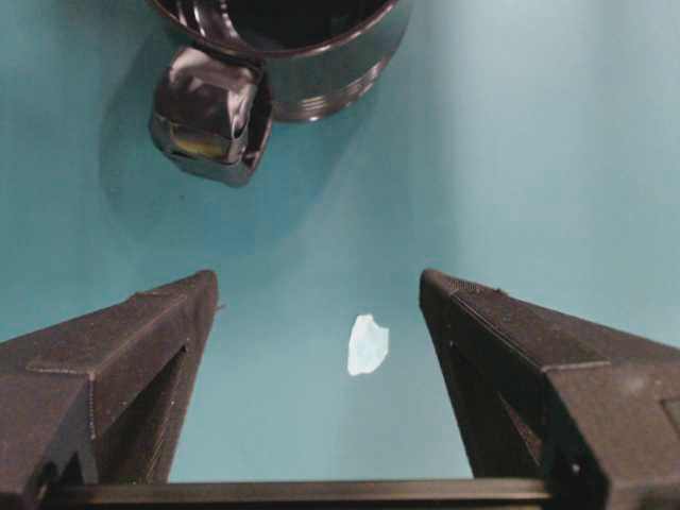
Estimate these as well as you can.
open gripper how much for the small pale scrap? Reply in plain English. Just about 1.2 centimeters.
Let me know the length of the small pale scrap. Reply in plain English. It comes to about 1.8 centimeters.
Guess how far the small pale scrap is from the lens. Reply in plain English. Approximately 20.3 centimeters.
